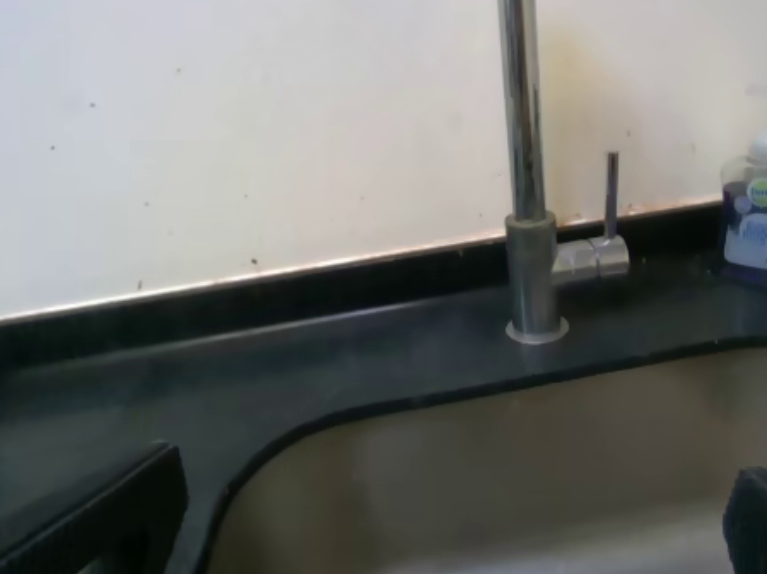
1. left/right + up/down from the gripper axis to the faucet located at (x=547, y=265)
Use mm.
Move 63 mm to the right and 110 mm down.
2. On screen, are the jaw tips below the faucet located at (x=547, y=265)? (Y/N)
Y.
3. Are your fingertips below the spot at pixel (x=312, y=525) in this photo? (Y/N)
N.
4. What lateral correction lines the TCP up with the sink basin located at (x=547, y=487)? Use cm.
6.9 cm to the right, more or less.
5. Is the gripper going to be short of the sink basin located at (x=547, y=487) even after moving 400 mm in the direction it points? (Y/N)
N.
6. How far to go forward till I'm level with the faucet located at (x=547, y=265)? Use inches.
12.1 in more.
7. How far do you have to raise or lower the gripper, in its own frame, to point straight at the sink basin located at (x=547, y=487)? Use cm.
Move the gripper 27.7 cm down.
